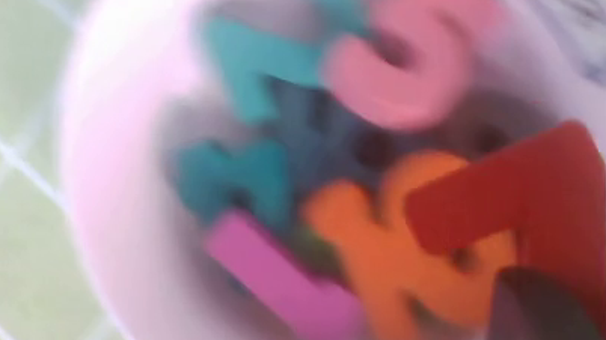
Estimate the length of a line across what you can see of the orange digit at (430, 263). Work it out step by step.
Physical span: about 3.7 cm
Edges: (384, 185), (470, 328)
Span in pixels = sqrt((470 - 384)^2 + (328 - 185)^2) = 167 px
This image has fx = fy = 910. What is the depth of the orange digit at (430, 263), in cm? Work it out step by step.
Distance from the camera = focal length * physical span / span in pixels = 910 * 3.7 / 167 = 20.2 cm
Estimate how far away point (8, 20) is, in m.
0.246
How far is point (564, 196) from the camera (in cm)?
11.6
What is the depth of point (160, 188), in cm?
22.7
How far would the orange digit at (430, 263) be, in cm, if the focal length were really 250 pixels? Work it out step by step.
Distance from the camera = focal length * physical span / span in pixels = 250 * 3.7 / 167 = 5.5 cm
